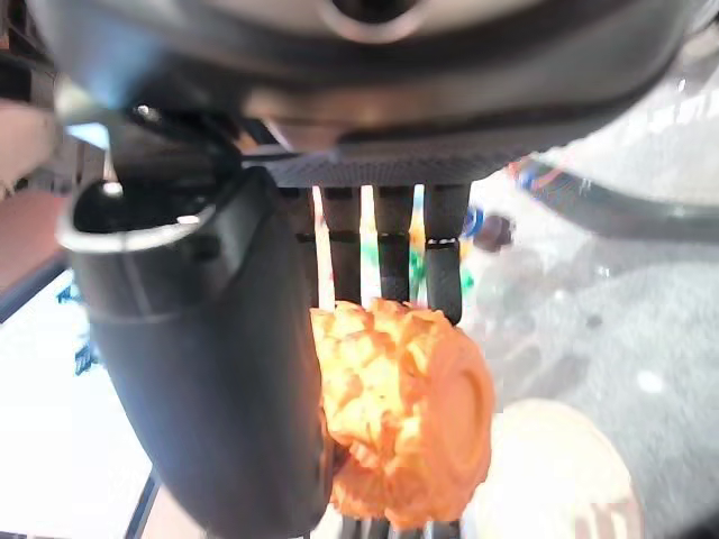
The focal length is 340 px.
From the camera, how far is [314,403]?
2.97 inches

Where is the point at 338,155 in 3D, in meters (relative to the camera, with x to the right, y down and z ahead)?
(-0.003, -0.023, 0.062)

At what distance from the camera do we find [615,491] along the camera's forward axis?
271 millimetres

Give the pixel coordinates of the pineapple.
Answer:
[406, 414]

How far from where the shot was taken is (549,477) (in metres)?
0.319

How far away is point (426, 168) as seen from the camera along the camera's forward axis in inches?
3.31

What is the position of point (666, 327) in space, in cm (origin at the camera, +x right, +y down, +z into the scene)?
(26.7, 4.0, 28.5)

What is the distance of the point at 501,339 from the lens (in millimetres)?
461

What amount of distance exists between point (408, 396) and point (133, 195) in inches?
3.40

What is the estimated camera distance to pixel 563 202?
428 mm

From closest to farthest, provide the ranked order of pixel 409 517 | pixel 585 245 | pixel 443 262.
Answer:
pixel 409 517, pixel 443 262, pixel 585 245

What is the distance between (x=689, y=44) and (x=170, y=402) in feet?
1.549

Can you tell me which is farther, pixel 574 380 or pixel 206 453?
pixel 574 380

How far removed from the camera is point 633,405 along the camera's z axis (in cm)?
29.1

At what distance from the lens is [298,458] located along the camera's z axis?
0.074 metres

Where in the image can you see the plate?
(549, 473)

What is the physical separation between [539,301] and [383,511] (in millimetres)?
393

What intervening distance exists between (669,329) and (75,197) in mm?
389

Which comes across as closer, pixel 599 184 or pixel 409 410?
pixel 409 410
